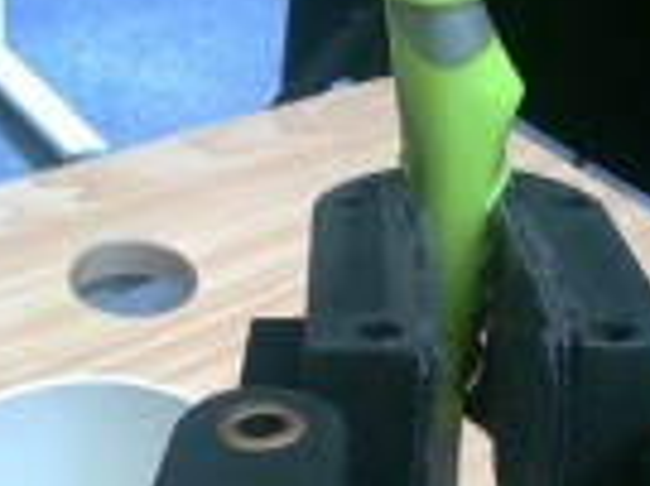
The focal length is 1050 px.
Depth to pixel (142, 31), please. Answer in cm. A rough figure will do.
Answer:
189 centimetres
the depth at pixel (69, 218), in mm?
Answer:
444 millimetres
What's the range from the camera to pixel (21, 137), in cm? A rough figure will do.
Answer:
156 centimetres
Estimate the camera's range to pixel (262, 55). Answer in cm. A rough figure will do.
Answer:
190 centimetres
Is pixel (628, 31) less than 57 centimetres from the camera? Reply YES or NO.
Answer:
NO
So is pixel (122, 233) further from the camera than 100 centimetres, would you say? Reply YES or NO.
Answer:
NO
